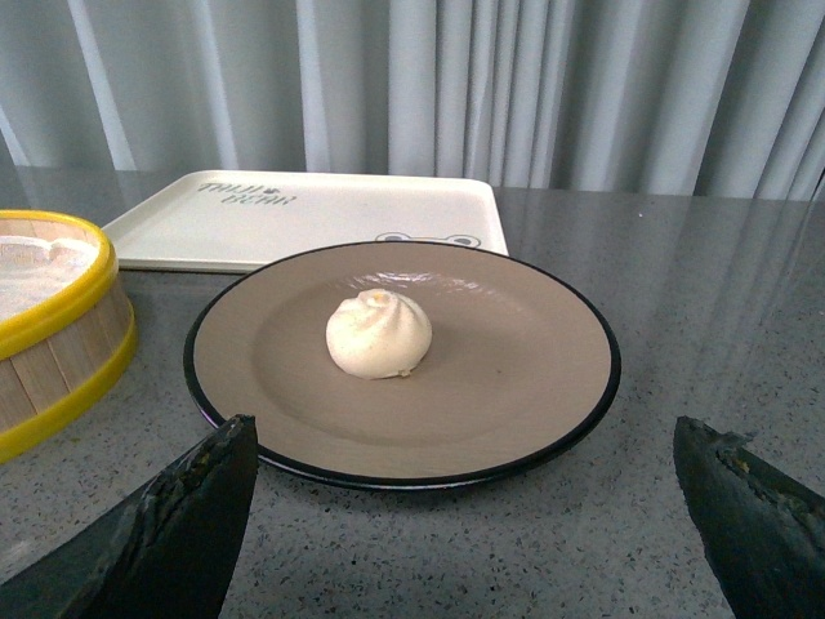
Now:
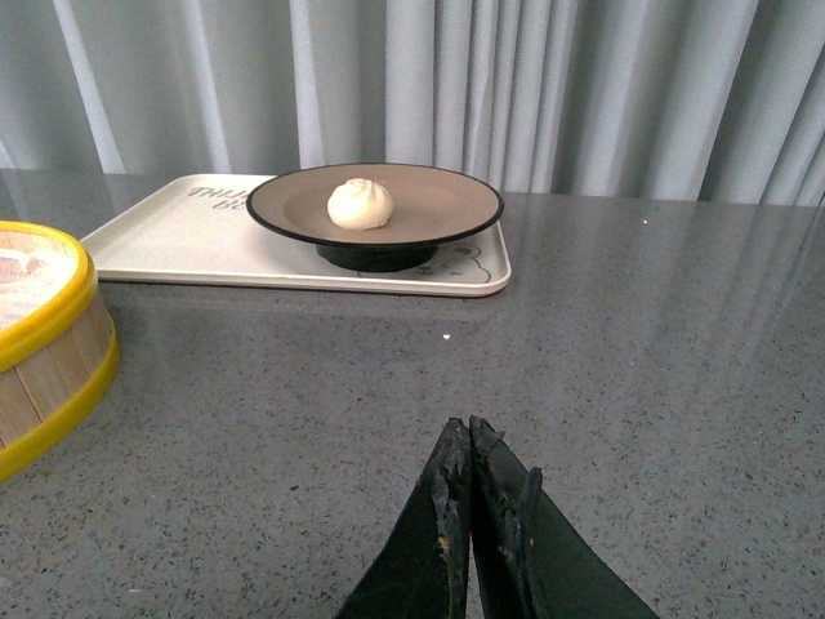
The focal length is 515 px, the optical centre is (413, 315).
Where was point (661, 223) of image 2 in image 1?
[657, 217]
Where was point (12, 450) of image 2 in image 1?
[43, 417]
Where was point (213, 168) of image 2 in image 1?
[221, 164]
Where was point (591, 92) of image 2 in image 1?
[588, 89]
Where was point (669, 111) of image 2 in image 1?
[665, 108]
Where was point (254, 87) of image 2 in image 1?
[261, 86]
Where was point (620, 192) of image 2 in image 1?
[617, 186]
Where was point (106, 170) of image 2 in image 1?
[118, 167]
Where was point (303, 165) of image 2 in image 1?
[309, 162]
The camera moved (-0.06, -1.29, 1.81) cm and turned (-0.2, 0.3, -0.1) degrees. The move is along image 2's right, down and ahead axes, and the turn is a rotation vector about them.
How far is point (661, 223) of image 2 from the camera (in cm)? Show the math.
In image 1: (657, 217)
Lens distortion: small
Without the rotation = (657, 217) rotated by (0.2, -0.3, 0.1) degrees = (654, 216)
Shift in x = 654 - 661 = -7 px, too small to triangulate
Depth ≈ 57.5 cm
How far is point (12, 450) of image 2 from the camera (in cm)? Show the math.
In image 1: (43, 417)
Lens distortion: small
Without the rotation = (43, 417) rotated by (0.2, -0.3, 0.1) degrees = (39, 415)
Shift in y = 415 - 450 = -35 px
Pixels from centre = 415 - 315 = 100 px
Depth = (focal length * move down - pixels from centre * move ahead) / shift = (515 * (-1.29) - 100 * 1.81) / (-35) = (-664.35 - 181) / (-35) = -845.35 / (-35) = 24.2 cm
